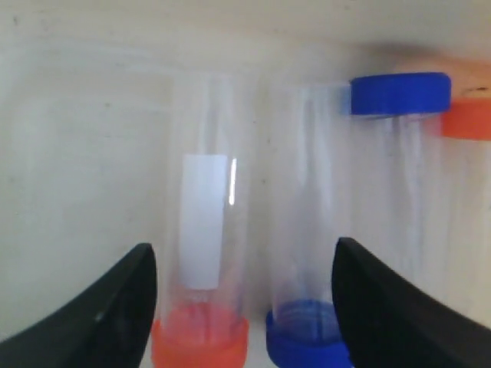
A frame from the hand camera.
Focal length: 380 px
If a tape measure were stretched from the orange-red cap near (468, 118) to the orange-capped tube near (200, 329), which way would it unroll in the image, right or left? Left
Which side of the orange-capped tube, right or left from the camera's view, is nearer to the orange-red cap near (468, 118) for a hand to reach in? Right
